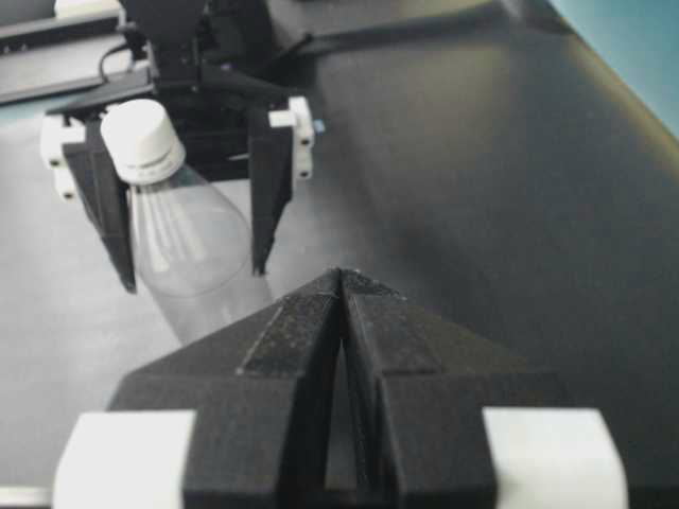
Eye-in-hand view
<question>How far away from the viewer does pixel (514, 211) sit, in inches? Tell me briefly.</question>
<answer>The distance from the camera to pixel (514, 211) is 20.8 in.</answer>
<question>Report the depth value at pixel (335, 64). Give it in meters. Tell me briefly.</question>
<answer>Pixel (335, 64) lies at roughly 0.737 m from the camera.</answer>
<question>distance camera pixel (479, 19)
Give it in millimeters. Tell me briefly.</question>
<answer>In this image, the depth of pixel (479, 19) is roughly 769 mm.</answer>
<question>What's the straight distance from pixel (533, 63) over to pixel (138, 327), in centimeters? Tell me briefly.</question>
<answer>distance from pixel (533, 63) to pixel (138, 327) is roughly 45.8 cm</answer>
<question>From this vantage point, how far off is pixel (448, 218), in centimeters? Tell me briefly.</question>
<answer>From the lens, pixel (448, 218) is about 53.3 cm away.</answer>
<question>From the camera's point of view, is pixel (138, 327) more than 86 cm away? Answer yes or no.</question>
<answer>No.</answer>
